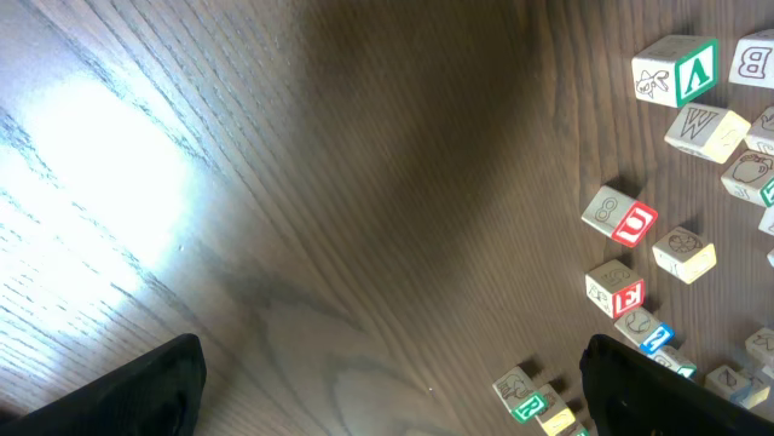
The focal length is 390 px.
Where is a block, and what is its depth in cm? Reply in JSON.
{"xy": [675, 70], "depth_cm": 22.6}
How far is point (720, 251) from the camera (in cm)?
37.5
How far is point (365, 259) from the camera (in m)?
0.26
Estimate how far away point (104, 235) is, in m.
0.20
